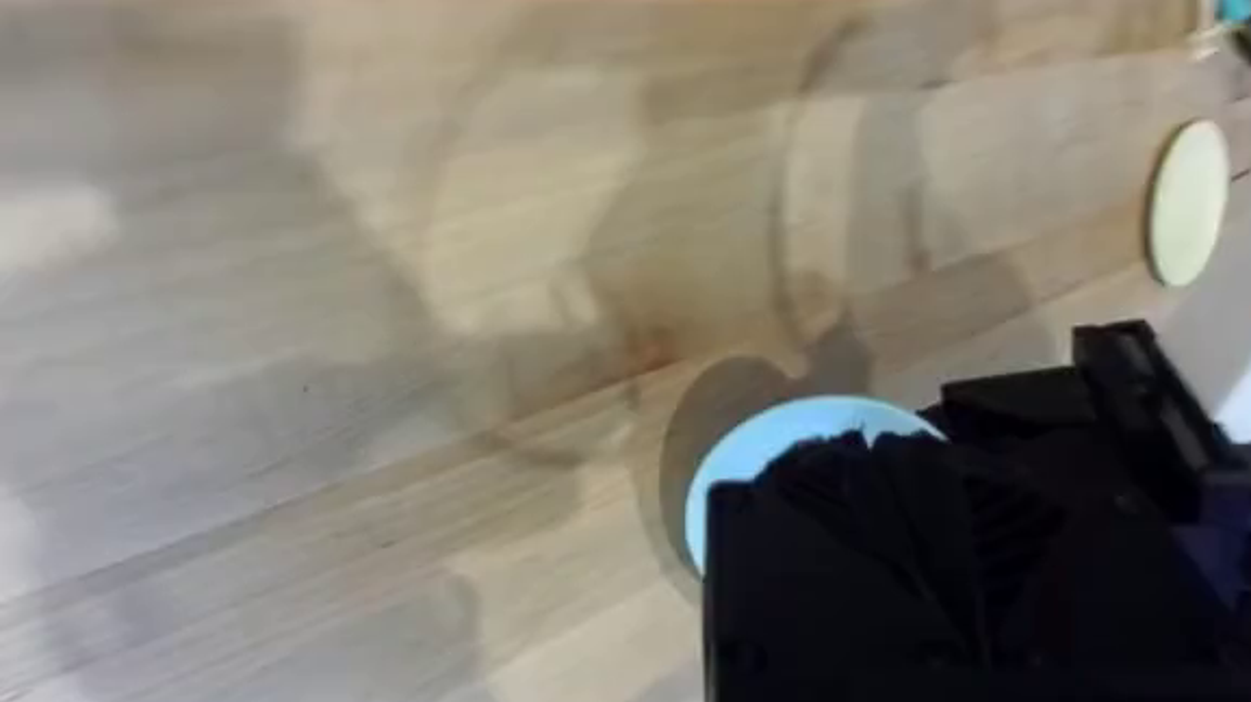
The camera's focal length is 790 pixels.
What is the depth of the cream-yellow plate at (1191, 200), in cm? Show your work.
True size: about 11.7 cm
Opposite edges: (1176, 287), (1195, 119)
Size in the image = sqrt((1195 - 1176)^2 + (287 - 119)^2) = 169 px
Distance = focal length * true size / size in the image = 790 * 11.7 / 169 = 54.7 cm
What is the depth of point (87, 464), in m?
0.210
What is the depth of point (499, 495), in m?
0.285
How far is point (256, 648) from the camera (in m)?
0.246
